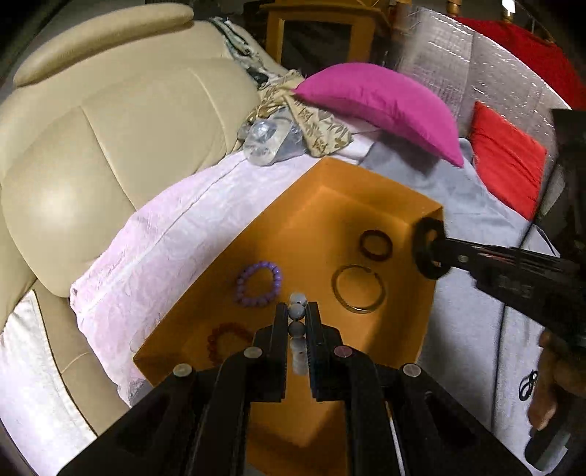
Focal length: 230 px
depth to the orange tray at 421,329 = 17.0 centimeters.
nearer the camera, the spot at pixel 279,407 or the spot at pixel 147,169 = The spot at pixel 279,407.
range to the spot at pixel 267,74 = 51.2 centimeters.
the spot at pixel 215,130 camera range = 39.9 centimeters.
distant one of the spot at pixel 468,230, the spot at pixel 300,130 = The spot at pixel 300,130.
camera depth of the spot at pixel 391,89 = 34.6 centimeters.
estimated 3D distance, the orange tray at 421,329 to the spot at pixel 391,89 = 45.5 centimeters.
